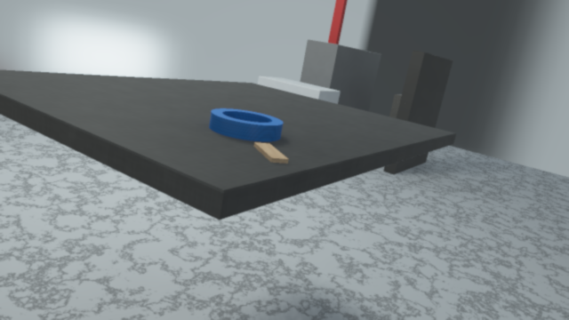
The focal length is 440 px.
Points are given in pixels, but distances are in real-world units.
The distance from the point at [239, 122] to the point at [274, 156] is 0.102 m.
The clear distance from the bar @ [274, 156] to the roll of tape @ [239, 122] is 0.030 m.
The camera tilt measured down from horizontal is 14 deg.
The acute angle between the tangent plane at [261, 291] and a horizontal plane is 0 deg.
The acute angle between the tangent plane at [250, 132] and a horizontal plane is 90 deg.
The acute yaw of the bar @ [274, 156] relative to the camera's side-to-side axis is 69 deg.
